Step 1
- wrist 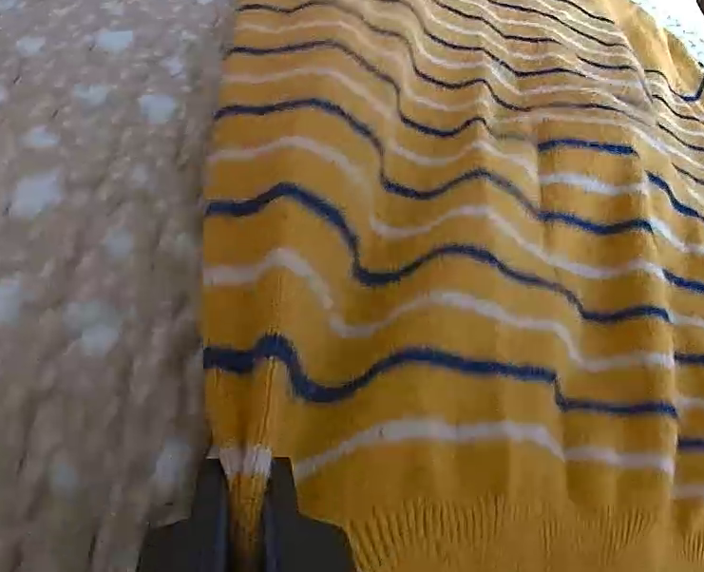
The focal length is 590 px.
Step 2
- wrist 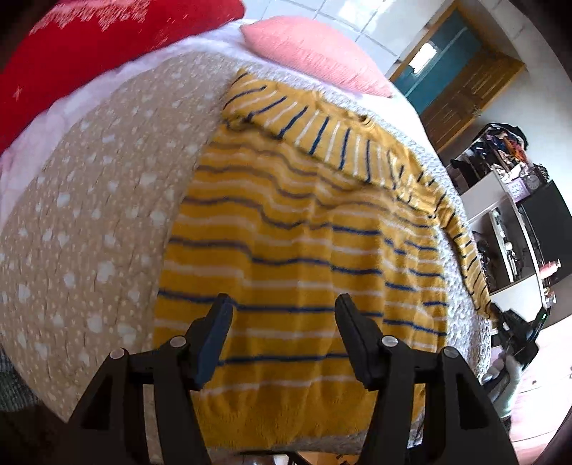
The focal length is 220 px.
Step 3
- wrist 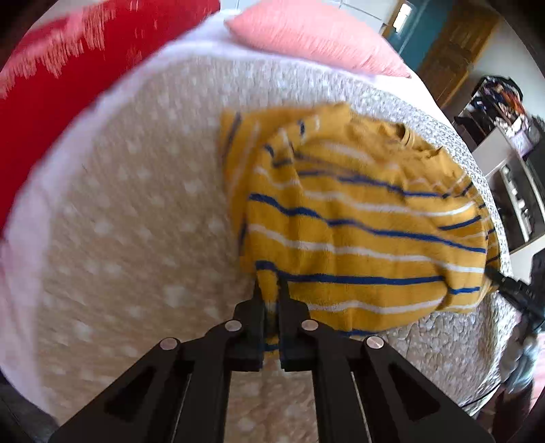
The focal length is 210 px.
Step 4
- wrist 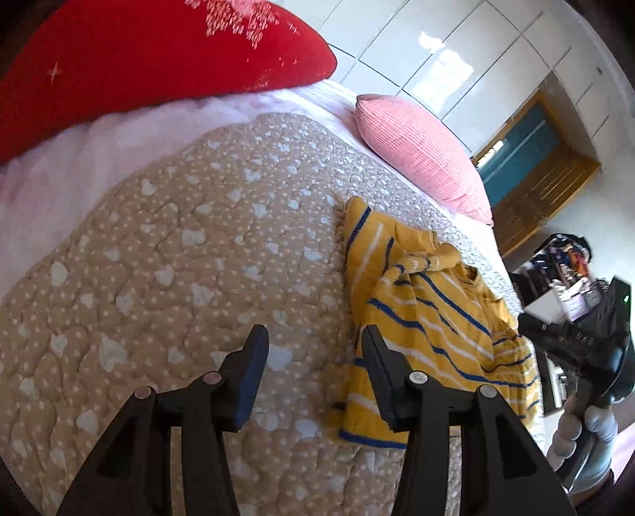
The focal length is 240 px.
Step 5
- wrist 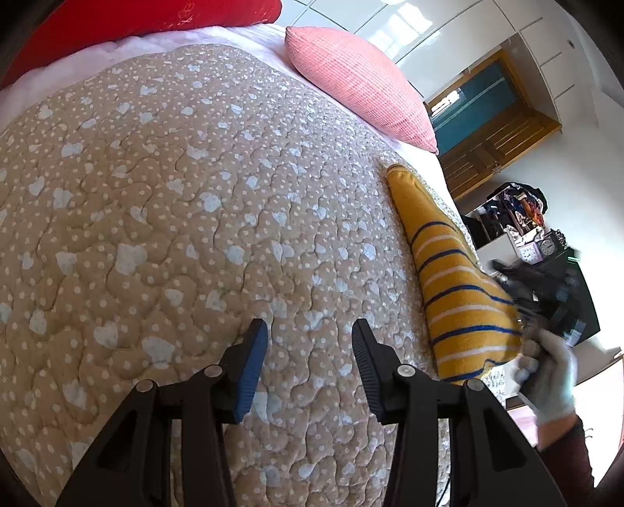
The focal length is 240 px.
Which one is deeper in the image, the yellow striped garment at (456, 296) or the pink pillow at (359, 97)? the pink pillow
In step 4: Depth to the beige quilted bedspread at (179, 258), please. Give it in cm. 13.8 cm
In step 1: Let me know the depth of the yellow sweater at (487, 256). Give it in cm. 18.4 cm
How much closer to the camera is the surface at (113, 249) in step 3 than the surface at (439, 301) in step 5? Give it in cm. 7.6 cm
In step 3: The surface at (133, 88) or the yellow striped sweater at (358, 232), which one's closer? the yellow striped sweater at (358, 232)
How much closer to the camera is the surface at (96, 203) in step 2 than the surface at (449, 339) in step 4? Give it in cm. 4.3 cm
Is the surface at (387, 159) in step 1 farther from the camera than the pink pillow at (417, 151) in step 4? no
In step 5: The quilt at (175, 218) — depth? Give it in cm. 12.0 cm
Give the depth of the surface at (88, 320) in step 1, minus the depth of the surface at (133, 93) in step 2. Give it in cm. -7.4 cm
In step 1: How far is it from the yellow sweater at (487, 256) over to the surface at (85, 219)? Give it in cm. 12.4 cm
